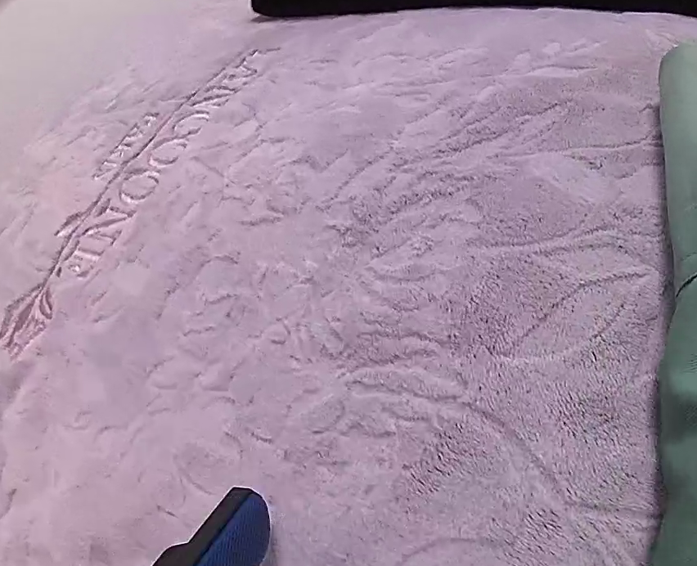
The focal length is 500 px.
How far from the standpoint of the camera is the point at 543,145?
7.18 inches

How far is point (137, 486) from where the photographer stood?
0.503 ft

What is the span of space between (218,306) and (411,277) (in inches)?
2.92

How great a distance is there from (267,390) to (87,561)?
92mm

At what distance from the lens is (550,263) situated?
0.487 ft

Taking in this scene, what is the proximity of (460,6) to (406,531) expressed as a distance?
31.9 cm

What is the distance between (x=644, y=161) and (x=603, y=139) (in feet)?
0.064

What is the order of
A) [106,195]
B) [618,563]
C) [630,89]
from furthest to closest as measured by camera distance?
1. [106,195]
2. [630,89]
3. [618,563]

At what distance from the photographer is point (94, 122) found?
0.344 m

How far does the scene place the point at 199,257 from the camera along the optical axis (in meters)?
0.210

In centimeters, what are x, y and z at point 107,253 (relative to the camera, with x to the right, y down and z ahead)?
(-12.5, -1.8, 24.1)

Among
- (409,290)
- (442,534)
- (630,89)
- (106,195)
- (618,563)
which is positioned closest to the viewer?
(618,563)

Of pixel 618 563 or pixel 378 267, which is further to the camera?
pixel 378 267

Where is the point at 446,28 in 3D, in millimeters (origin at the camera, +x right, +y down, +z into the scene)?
(51, -157, 280)

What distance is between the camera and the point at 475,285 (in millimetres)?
153

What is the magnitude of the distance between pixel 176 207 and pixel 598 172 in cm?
18.9

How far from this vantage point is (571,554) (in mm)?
98

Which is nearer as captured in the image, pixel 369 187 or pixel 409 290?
pixel 409 290

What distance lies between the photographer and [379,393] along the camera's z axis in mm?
142

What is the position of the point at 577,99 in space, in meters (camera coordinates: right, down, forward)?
(0.094, -0.083, 0.195)

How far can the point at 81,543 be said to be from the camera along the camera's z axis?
148 millimetres

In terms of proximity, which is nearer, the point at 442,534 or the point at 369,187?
the point at 442,534

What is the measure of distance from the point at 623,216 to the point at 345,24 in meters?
0.257
